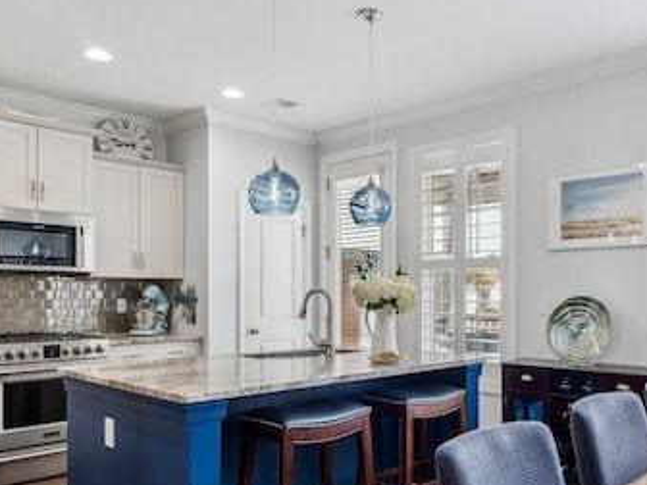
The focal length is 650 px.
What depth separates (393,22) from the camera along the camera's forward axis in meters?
3.54

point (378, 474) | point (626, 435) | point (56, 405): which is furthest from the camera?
point (56, 405)

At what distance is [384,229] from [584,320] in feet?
6.38

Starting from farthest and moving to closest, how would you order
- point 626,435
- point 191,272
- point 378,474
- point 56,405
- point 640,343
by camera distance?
point 191,272
point 56,405
point 640,343
point 378,474
point 626,435

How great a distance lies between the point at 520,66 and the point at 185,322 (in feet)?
10.6

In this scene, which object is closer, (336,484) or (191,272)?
(336,484)

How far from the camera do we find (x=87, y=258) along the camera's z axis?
4.94 metres

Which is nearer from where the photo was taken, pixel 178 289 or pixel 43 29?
pixel 43 29

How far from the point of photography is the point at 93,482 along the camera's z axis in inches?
112

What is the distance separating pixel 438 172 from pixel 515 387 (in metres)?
1.81

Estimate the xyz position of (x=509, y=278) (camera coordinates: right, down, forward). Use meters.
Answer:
(1.28, 0.24, 4.35)

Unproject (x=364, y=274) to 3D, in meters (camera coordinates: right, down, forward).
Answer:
(0.34, 0.26, 5.20)

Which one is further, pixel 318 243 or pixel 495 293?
pixel 318 243

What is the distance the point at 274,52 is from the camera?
4.08 metres

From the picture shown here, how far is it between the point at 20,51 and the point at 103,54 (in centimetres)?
46

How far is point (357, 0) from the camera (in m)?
3.32

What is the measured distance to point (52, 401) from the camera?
441cm

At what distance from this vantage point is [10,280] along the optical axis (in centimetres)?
503

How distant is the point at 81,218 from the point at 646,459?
4.17 m

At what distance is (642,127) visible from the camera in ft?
12.3

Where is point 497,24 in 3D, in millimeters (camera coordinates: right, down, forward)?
(939, -1163, 3497)

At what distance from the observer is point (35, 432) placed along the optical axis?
4345mm

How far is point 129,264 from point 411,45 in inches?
110
